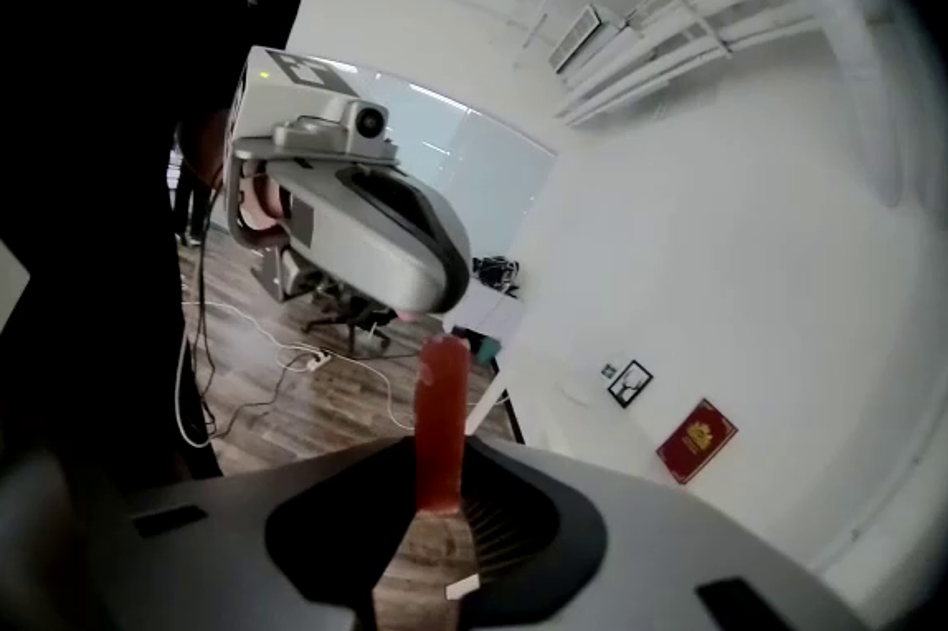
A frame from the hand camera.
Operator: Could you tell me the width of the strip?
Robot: ~2.0 cm
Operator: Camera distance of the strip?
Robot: ~9.4 cm
